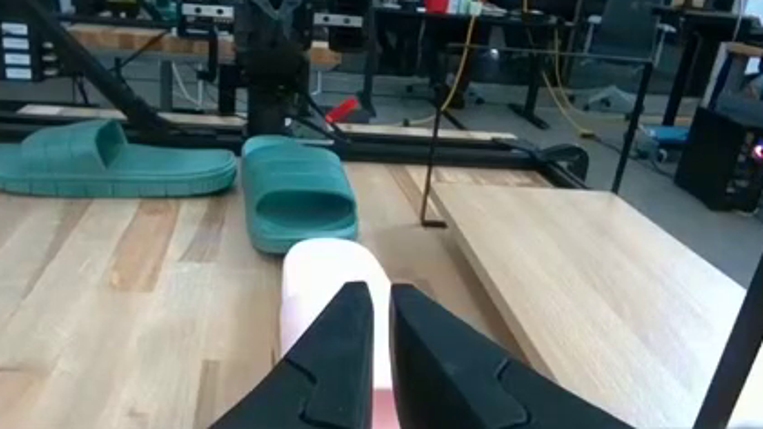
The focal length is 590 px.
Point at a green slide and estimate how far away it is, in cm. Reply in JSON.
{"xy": [75, 160], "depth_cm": 57.7}
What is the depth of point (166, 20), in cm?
174.0
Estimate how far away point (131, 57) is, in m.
1.663
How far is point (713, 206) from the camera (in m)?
3.125
